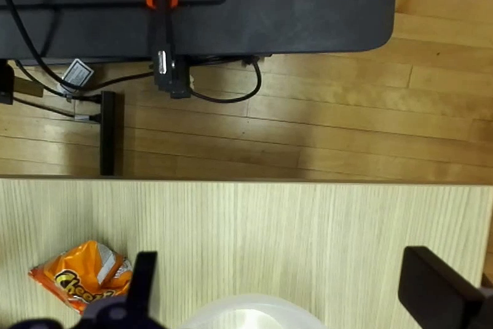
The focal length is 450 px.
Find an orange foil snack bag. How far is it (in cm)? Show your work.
Pixel: (86, 275)
Endpoints: (52, 293), (125, 259)
Apparent span = √((125 − 52)² + (293 − 259)²) = 81 px
Real span ≈ 8.3 cm
Distance from the camera = focal length × real span / apparent span = 450 × 8.3 / 81 = 46.1 cm
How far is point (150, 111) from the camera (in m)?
1.169
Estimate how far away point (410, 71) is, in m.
1.140
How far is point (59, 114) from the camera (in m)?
1.140
